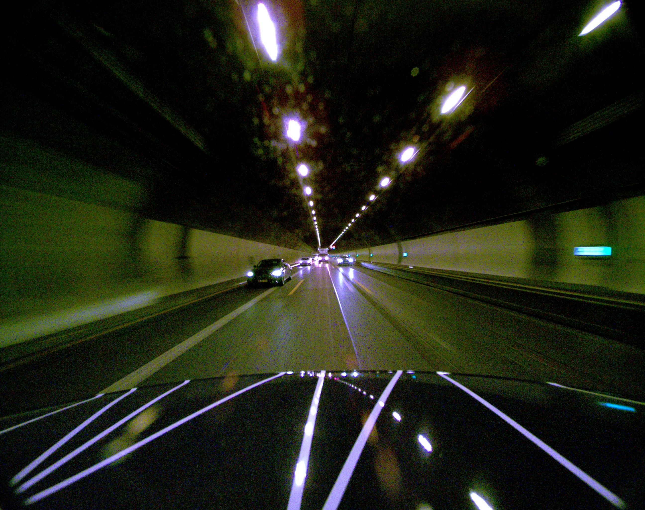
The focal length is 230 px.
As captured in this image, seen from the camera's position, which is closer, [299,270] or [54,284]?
[54,284]

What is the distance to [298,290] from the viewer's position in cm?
1109

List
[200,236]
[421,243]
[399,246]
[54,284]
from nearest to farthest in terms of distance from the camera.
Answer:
[54,284], [200,236], [421,243], [399,246]

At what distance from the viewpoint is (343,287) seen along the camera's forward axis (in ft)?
38.2

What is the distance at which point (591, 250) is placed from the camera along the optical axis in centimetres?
860

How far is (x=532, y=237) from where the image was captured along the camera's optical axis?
11.0 meters

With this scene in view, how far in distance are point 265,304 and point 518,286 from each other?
10712 millimetres

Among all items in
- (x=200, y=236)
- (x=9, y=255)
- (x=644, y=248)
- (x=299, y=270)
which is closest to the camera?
(x=9, y=255)

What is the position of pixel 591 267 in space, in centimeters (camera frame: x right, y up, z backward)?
(1019, -38, -862)

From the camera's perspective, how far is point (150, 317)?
6.48 m

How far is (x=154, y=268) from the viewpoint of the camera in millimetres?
8831

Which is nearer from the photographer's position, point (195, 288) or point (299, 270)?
point (195, 288)

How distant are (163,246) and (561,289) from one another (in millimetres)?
15639

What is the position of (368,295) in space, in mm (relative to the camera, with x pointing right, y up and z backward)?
(1805, -1530, -9078)

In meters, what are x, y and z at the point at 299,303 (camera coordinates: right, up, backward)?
(-0.86, -1.63, -8.10)

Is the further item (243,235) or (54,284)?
(243,235)

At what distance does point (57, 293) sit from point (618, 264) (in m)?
16.4

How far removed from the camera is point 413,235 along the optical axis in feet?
81.4

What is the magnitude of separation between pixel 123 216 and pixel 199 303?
373 cm

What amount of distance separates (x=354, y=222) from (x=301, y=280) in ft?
85.9

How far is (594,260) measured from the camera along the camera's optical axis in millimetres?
8489

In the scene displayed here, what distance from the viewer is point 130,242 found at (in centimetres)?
713

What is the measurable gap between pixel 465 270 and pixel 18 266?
20021 millimetres
